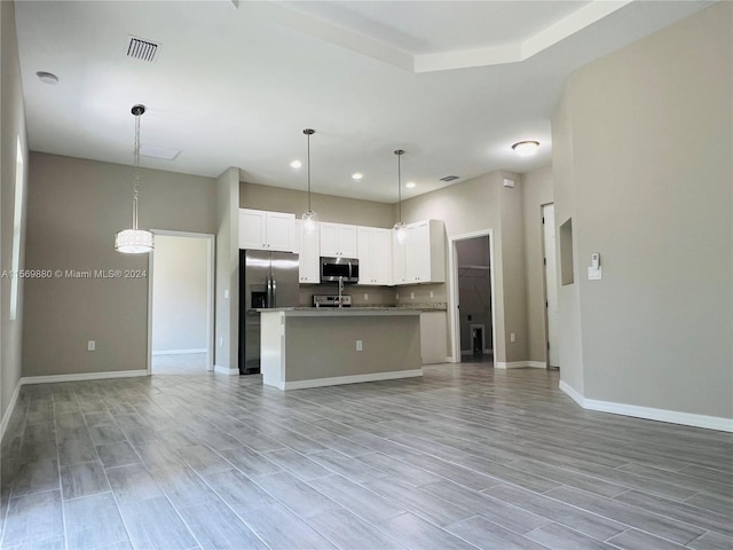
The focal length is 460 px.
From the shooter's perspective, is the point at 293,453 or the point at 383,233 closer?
the point at 293,453

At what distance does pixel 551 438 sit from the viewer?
9.80 feet

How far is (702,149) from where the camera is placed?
10.8 feet

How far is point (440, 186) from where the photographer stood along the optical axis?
7816 mm

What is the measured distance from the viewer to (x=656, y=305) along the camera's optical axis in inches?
138

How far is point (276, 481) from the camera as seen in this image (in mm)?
2279

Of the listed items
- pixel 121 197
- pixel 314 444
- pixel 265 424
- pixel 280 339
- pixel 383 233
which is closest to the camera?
pixel 314 444

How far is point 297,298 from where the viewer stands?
703 centimetres

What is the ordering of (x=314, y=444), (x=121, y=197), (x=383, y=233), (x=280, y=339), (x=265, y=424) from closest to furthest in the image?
1. (x=314, y=444)
2. (x=265, y=424)
3. (x=280, y=339)
4. (x=121, y=197)
5. (x=383, y=233)

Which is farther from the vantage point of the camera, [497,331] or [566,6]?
[497,331]

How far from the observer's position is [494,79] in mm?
4207

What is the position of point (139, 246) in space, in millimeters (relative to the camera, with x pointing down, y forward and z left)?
(-287, 4719, 2327)

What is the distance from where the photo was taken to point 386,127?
529cm

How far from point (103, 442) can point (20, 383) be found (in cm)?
335

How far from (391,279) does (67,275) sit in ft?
16.6

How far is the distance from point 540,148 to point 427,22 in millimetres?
3024

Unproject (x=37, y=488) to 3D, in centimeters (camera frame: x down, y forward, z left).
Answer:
(103, 222, 159)

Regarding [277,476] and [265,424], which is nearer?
[277,476]

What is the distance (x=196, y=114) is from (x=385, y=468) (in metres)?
4.08

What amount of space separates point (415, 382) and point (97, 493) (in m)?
3.85

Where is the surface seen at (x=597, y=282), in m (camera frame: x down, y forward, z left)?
(0.06, 3.90, -1.95)

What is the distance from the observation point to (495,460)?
8.41 feet

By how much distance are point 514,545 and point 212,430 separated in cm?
236
